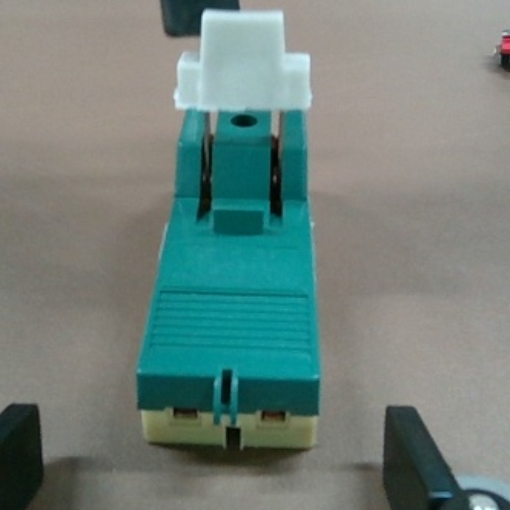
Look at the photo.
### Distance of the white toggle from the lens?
0.178m

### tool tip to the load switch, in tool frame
Right 0.004m, up 0.041m and back 0.006m

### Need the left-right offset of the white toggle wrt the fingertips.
Right 0.008m

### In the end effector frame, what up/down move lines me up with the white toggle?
Up 0.106m

